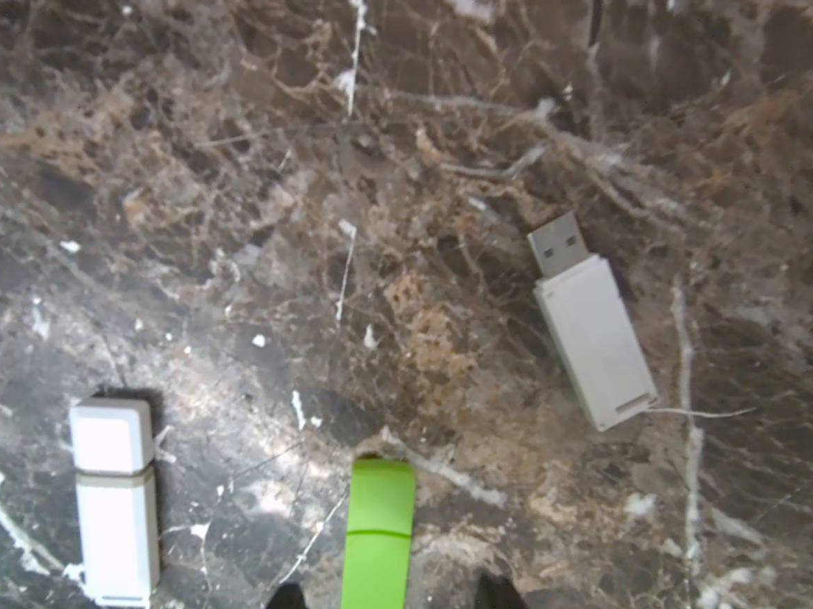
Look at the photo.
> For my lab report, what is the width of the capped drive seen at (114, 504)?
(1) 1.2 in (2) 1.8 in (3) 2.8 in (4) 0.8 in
4
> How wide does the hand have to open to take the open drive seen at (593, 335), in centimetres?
2.0 cm.
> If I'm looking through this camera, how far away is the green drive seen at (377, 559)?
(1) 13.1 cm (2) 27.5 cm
1
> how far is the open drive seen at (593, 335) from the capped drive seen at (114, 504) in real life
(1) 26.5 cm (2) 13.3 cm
2
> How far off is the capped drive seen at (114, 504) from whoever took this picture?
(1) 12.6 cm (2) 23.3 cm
1
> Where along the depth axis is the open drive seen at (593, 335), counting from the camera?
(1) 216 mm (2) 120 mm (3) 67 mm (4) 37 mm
2
